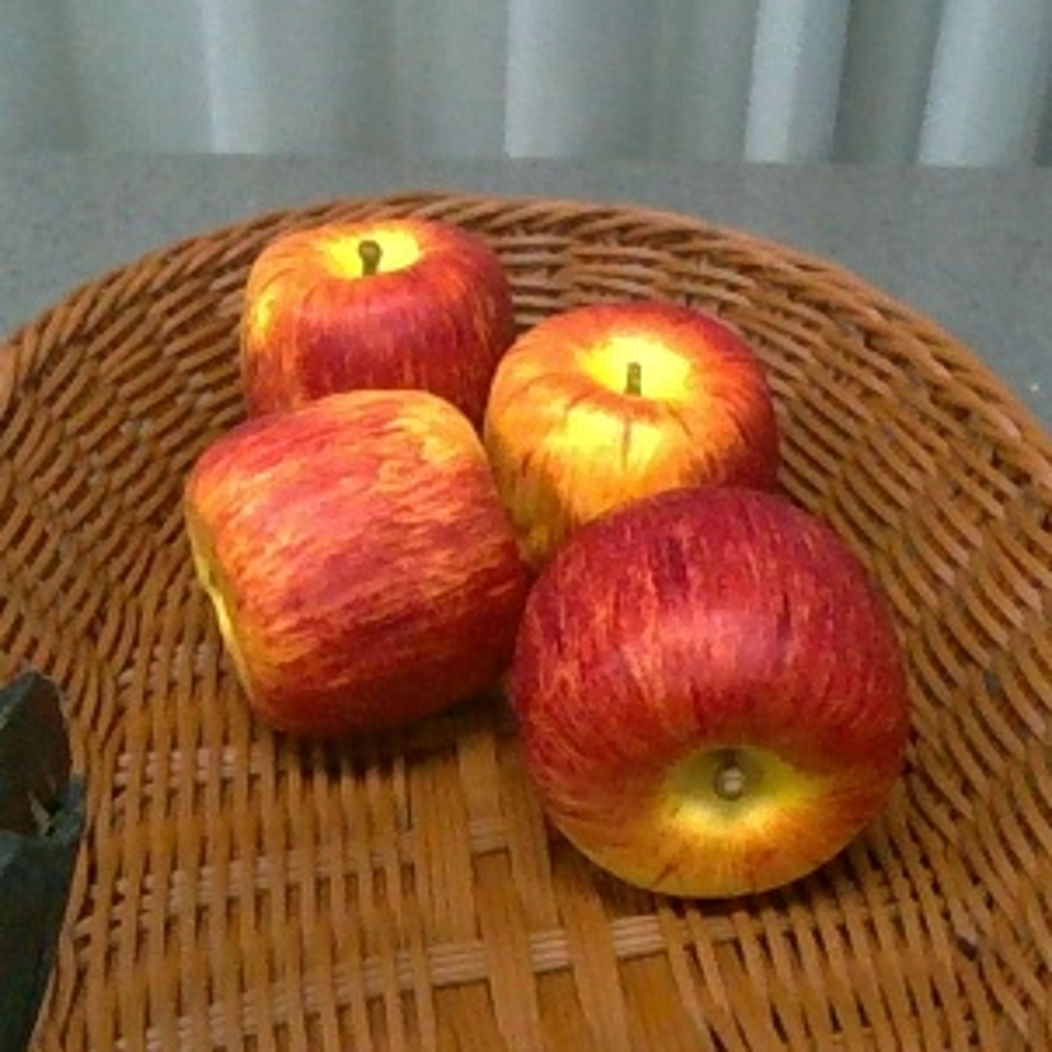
(1) Quick check: width of one of the apples?
Solution: I'd put it at 66 millimeters.
(2) How far is the apples from where the picture was taken?
Solution: I'd estimate 221 millimeters.
